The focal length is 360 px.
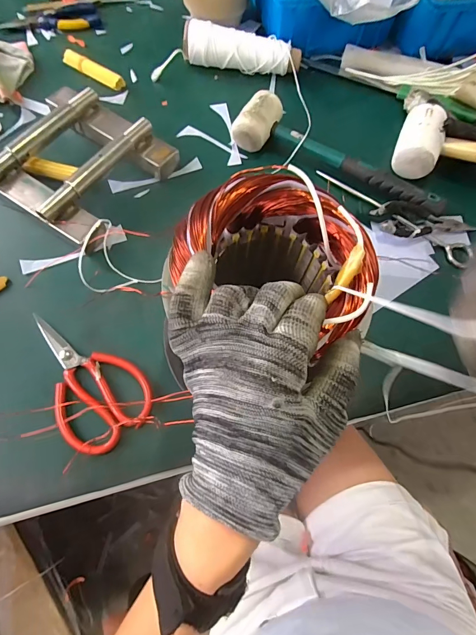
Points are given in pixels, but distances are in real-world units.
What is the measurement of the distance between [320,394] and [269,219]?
142 millimetres

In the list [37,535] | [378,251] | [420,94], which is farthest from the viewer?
[37,535]

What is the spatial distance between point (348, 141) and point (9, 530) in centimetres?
80.9

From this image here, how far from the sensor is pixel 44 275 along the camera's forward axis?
15.80 inches

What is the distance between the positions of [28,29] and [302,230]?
2.009 feet

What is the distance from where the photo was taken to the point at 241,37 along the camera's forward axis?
1.677ft

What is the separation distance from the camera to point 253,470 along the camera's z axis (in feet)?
0.573

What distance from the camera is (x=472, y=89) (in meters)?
0.501

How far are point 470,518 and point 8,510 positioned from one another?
1060 millimetres

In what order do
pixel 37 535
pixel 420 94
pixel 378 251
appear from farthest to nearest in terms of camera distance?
pixel 37 535 > pixel 420 94 > pixel 378 251

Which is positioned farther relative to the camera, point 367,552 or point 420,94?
point 420,94

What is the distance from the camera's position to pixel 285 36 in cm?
53.2

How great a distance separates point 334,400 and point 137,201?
0.366 metres

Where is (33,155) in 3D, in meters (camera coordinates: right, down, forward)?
(-0.250, -0.197, 0.437)

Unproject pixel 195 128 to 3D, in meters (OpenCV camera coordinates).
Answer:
(-0.059, -0.265, 0.502)

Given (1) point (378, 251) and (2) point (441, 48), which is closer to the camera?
(1) point (378, 251)

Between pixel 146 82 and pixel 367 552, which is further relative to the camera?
pixel 146 82

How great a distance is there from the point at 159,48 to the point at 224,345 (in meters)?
0.584

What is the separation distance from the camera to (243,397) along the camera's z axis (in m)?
0.175

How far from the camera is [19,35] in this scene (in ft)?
1.827

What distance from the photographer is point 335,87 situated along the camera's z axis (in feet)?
1.778

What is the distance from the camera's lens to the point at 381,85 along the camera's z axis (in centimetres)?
54.0

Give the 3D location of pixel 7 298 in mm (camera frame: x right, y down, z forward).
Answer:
(-251, -20, 390)
